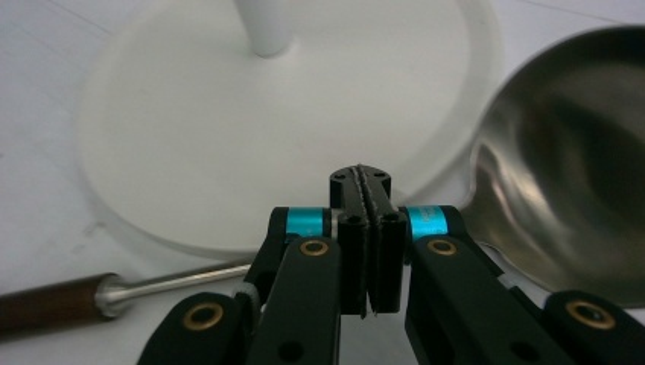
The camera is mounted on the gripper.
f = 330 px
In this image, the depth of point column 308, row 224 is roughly 8 centimeters.
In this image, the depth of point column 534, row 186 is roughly 11 centimeters.
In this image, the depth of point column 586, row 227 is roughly 10 centimeters.
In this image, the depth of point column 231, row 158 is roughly 13 centimeters.
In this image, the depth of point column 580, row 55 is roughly 12 centimeters.
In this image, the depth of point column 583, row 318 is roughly 5 centimeters.
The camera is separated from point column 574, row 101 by 12 centimeters.
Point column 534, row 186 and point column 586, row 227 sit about 2 centimeters from each other.
